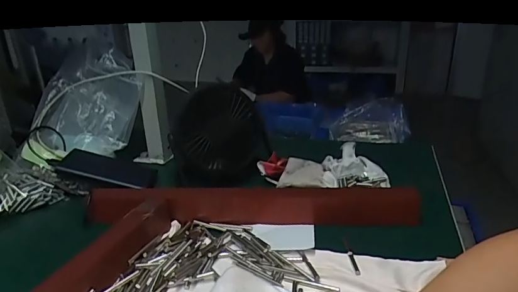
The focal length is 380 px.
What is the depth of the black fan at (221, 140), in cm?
55.8
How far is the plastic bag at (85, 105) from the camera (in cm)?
58.5
